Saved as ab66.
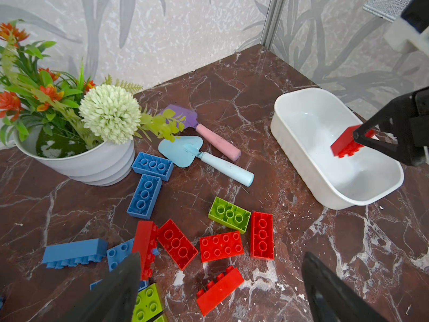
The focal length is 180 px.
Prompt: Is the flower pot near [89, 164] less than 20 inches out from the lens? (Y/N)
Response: Y.

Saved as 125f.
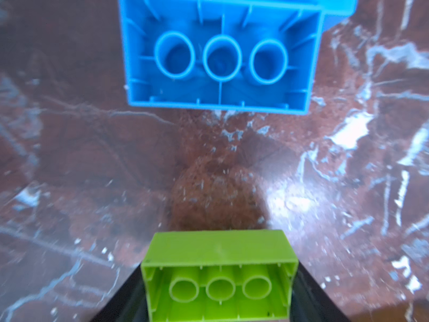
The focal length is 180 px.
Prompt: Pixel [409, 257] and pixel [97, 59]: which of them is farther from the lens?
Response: Pixel [409, 257].

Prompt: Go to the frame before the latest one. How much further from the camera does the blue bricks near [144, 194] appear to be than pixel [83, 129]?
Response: 3.3 inches.

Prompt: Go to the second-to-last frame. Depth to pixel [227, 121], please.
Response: 16.6 inches.

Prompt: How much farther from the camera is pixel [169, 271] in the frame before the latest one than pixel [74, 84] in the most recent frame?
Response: 7.4 inches.

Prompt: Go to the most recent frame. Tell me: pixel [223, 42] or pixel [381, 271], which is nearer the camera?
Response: Pixel [223, 42].

